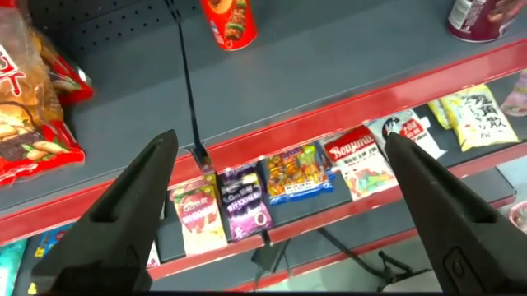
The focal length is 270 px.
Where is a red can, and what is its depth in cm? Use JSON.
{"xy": [227, 12], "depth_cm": 35.5}
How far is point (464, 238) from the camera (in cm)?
7.8
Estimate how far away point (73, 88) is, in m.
0.41
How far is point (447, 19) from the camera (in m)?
0.34
